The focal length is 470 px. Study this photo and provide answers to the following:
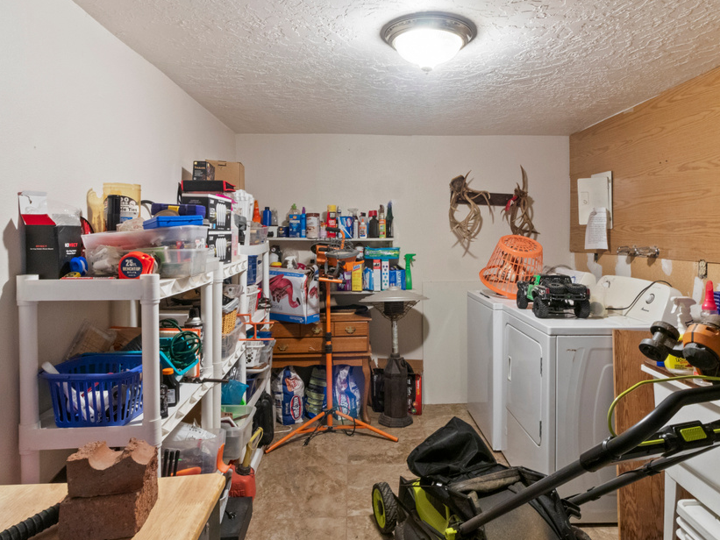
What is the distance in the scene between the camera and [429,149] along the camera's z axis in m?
3.89

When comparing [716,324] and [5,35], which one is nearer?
[716,324]

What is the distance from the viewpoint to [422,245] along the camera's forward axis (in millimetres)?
3952

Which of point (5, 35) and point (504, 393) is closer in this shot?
point (5, 35)

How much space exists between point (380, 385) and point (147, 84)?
103 inches

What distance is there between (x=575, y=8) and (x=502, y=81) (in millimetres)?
858

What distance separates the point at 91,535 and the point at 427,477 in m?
1.33

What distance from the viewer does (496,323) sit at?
2.96 metres

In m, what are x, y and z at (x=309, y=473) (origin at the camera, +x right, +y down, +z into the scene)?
(-0.29, 1.19, 2.86)

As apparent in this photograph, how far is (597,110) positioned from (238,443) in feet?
9.80

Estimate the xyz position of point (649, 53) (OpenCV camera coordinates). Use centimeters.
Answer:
(130, -97, 202)

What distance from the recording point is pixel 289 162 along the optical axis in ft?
12.8

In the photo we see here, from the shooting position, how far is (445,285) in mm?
3956

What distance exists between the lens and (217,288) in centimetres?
212

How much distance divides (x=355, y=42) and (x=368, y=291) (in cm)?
211

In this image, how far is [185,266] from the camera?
1.58 meters

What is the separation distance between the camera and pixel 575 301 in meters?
2.50

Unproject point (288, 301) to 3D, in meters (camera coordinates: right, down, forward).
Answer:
(-0.51, 0.22, 3.43)

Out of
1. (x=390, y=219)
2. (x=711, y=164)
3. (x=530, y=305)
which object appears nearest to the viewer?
(x=711, y=164)

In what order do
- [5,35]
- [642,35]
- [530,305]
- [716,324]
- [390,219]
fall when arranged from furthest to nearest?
[390,219] → [530,305] → [642,35] → [5,35] → [716,324]

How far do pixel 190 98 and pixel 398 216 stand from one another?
182cm

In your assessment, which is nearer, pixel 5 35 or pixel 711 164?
pixel 5 35

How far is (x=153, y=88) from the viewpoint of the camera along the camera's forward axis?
230cm
